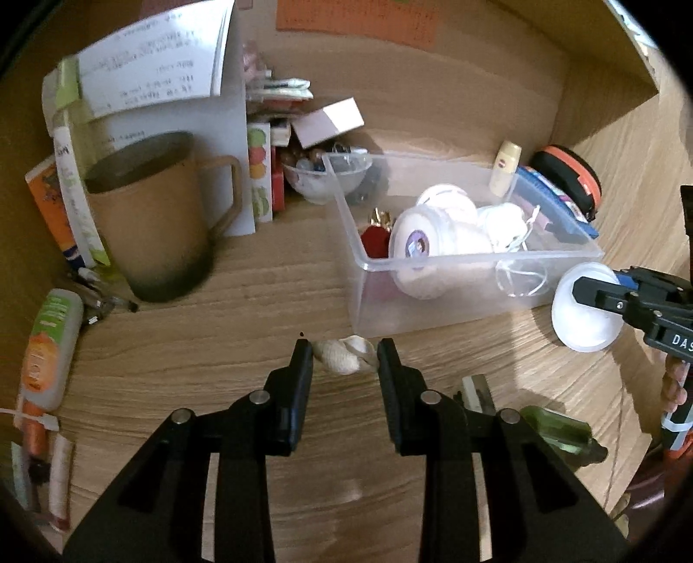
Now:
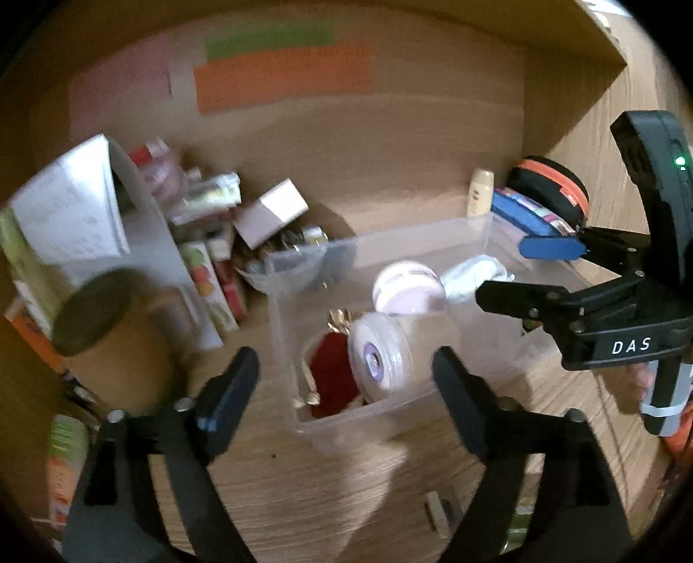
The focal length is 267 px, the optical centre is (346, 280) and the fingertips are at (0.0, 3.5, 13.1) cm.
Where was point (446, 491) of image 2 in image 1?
[479, 379]
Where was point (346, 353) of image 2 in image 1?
[386, 245]
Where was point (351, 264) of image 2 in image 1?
[384, 192]
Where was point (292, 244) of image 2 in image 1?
[343, 153]
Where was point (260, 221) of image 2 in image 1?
[318, 126]
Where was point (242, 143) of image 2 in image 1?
[308, 62]
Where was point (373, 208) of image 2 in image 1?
[410, 150]
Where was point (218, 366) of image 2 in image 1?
[248, 250]
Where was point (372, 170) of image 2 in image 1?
[417, 116]
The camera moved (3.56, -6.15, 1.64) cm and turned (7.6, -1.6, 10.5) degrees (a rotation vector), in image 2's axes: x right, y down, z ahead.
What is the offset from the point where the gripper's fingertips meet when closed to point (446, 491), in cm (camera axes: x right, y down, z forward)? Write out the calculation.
In image 1: (479, 379)
Lens distortion: too large to triangulate
Depth ≈ 12.5 cm
Right of the camera ≈ 6.6 cm
Down from the camera ≈ 13.9 cm
From the fingertips = (right, down, depth) - fingertips = (6.6, 13.9, 12.5) - (0.0, 3.5, 13.1) = (6.6, 10.4, -0.6) cm
Would closing now pinch that exact spot? no
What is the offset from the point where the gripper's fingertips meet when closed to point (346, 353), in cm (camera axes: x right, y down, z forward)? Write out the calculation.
In image 1: (386, 245)
Lens distortion: small
Without the rotation = (386, 245) rotated by (-7.6, 1.6, -10.5) degrees = (389, 273)
Parallax in y = 273 - 353 = -80 px
Pixels from centre = 273 - 280 = -7 px
Depth = (focal length * move down - pixels from centre * move ahead) / parallax = (267 * (-6.15) - (-7) * 1.64) / (-80) = (-1642.05 - (-11.48)) / (-80) = -1630.57 / (-80) = 20.4 cm
Right of the camera = (x - centre x) * depth / focal length = (346 - 346) * 20.4 / 267 = 0.0 cm
Down from the camera = (y - centre y) * depth / focal length = (353 - 280) * 20.4 / 267 = 5.6 cm
From the fingertips = (right, down, depth) - fingertips = (0.0, 5.6, 20.4) - (0.0, 3.5, 13.1) = (0.0, 2.1, 7.3) cm
Would closing now pinch that exact spot? no
